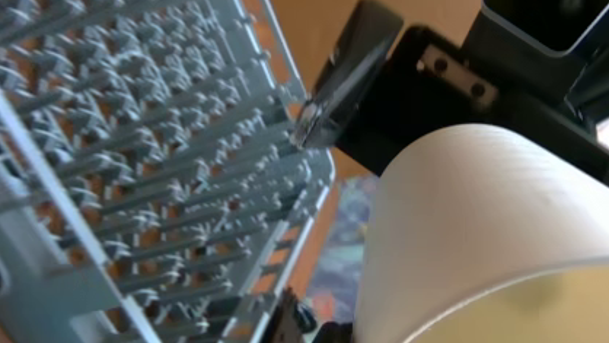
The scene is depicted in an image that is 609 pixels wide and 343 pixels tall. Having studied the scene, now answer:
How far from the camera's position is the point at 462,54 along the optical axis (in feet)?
0.662

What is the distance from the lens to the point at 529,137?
7.46 inches

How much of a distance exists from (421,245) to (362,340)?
0.059 ft

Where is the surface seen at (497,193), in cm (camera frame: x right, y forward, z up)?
(3.4, 8.0, -0.4)

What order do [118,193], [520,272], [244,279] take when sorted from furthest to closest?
1. [244,279]
2. [118,193]
3. [520,272]

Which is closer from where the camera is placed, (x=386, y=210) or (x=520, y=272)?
(x=520, y=272)

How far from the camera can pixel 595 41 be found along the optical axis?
170mm

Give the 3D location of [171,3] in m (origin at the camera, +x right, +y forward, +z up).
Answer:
(-0.164, 0.611, 0.208)

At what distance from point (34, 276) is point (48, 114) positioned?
151 millimetres

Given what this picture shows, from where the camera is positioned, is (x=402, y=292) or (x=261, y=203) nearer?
(x=402, y=292)

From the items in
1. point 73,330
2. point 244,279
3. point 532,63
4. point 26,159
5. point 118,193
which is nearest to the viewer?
point 532,63

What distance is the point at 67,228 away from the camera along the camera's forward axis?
12.39 inches

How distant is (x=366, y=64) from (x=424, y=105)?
0.047 m

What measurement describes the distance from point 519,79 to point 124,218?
377 mm

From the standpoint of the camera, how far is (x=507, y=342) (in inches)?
4.61

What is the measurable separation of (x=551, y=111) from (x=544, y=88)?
0.43 inches

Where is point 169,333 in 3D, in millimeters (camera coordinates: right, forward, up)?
(-125, 456, -152)

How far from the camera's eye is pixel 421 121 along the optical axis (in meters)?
0.210

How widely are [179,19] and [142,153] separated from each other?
0.200 m

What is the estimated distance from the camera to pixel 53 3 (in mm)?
461

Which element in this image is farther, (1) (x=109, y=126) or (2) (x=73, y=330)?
(1) (x=109, y=126)

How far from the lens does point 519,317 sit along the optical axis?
0.119 m

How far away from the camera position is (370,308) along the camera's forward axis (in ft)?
0.251
